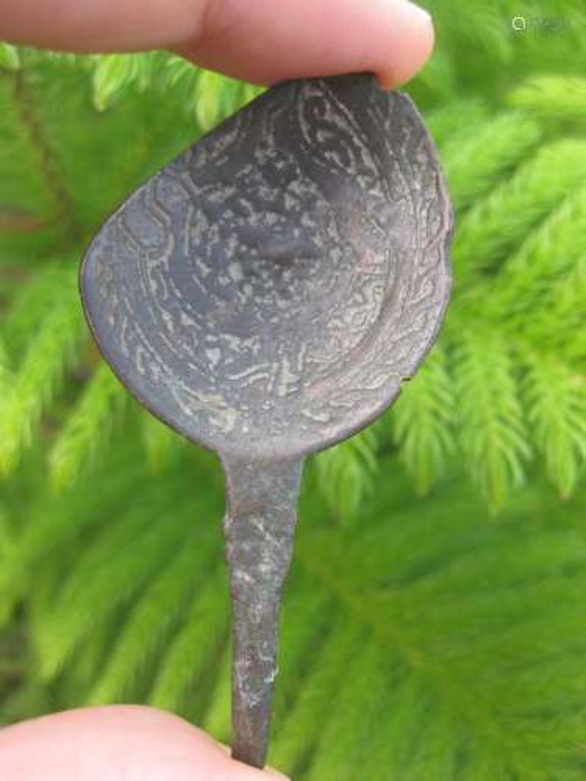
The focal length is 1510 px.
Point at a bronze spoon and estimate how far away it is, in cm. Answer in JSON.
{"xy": [274, 313], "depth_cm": 19.7}
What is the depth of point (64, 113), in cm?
27.6
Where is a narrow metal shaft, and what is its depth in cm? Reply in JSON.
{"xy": [257, 589], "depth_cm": 17.9}
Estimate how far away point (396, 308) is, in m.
0.189
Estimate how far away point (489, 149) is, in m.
0.249
